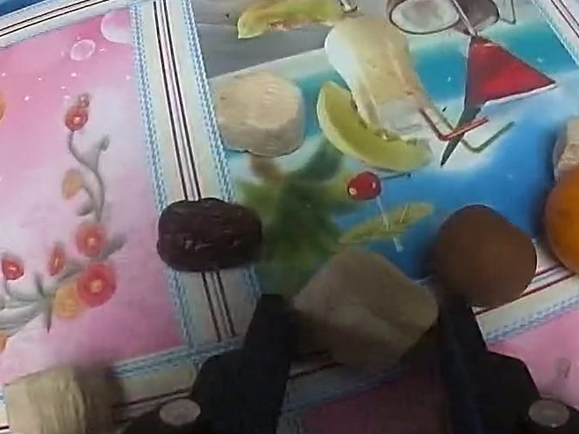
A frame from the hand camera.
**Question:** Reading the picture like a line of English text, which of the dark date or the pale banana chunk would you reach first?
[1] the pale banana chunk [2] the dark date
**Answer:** [2]

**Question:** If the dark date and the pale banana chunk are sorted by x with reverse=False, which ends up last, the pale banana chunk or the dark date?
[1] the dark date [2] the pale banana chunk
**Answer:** [2]

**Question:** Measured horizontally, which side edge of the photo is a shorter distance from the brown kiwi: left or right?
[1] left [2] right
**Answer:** [2]

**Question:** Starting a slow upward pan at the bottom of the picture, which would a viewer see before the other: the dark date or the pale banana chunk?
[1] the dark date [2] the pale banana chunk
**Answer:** [2]

